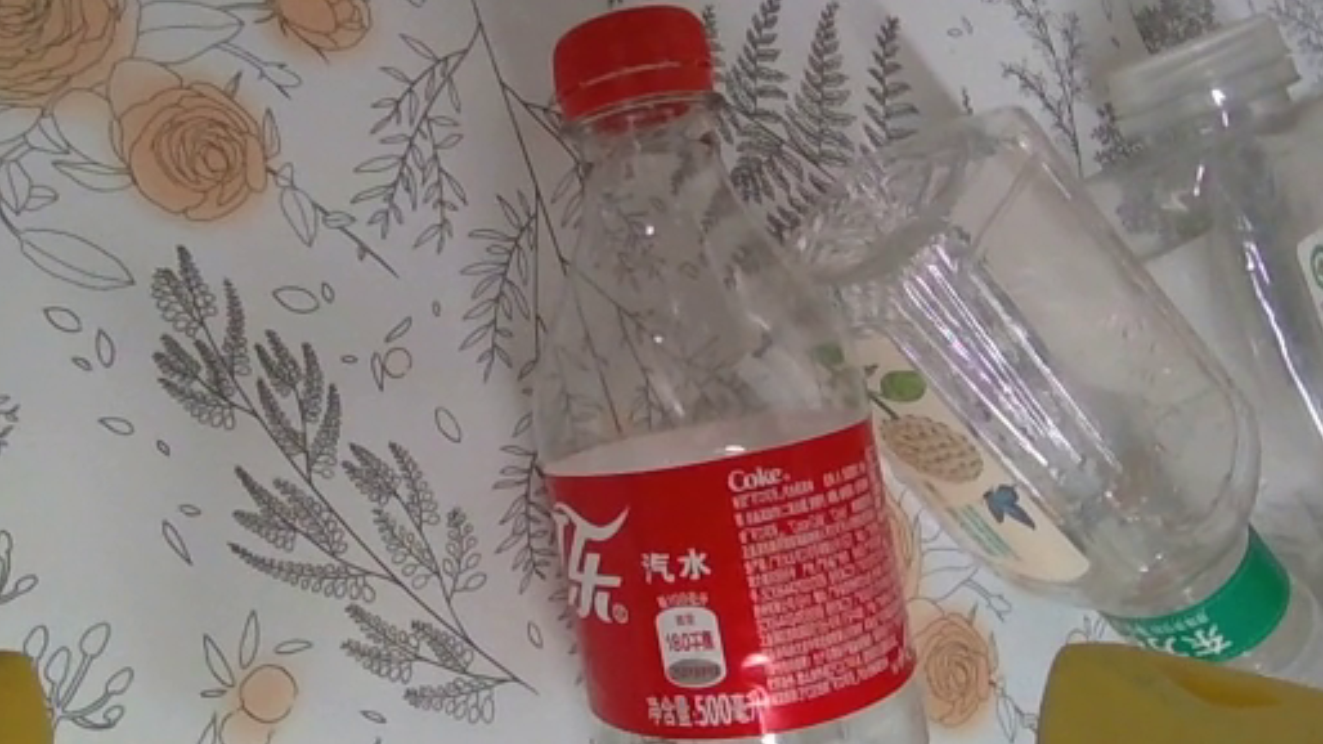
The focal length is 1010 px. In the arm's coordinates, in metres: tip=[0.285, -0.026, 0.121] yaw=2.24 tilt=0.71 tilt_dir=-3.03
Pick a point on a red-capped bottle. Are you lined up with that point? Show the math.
Red-capped bottle: pixel (706, 449)
Going straight down, the gripper lands at: (303, 579)
Gap right in the image ≈ 0.052 m
Gap up in the image ≈ 0.024 m
Image right, in the arm's axes = (cos(yaw), sin(yaw)) = (cos(2.24), sin(2.24)) = (-0.620, 0.784)
Image up, in the arm's axes = (-sin(yaw), cos(yaw)) = (-0.784, -0.620)
Move = gap right × image right + gap up × image up = 0.052 × (-0.620, 0.784) + 0.024 × (-0.784, -0.620) = (-0.051, 0.026) m
Target = tip + move = (0.285, -0.026) + (-0.051, 0.026) = (0.234, 0.000) m
Length of the move = √((-0.051)² + 0.026²) = 0.057 m
Lined up (within 0.02 m)? 0.057 ≥ 0.02, so no
